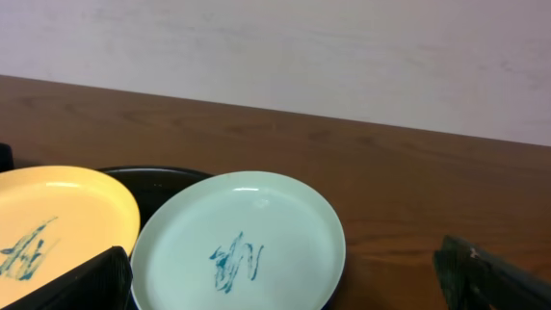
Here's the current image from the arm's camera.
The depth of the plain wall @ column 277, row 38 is 0.545 metres.
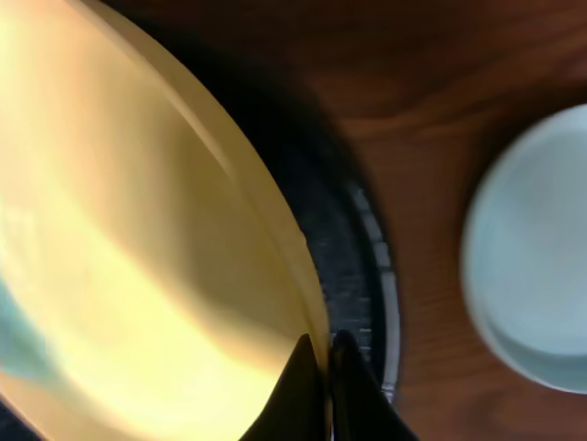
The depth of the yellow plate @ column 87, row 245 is 0.138 metres.
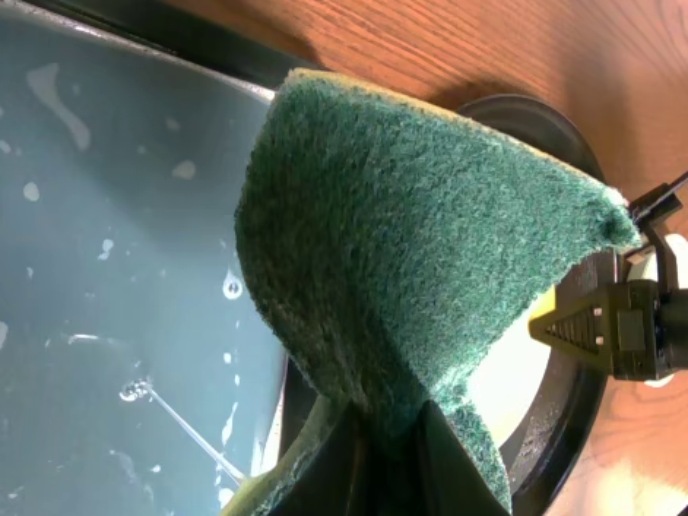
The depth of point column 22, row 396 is 0.187 metres.
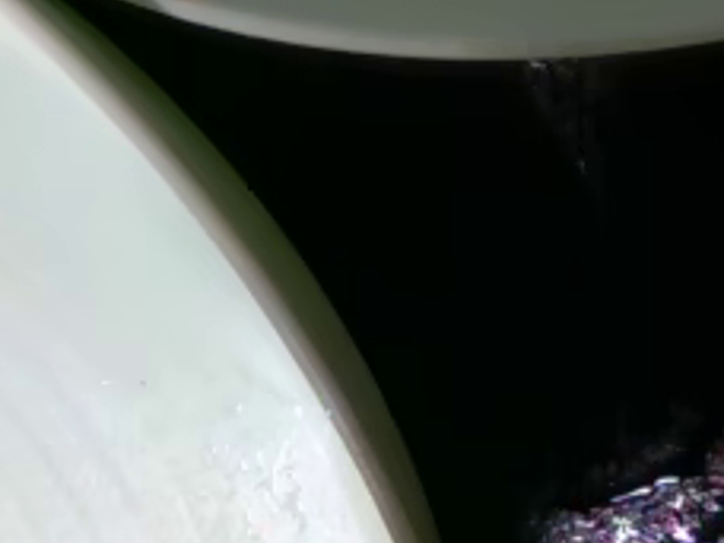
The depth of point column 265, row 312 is 0.096 metres.
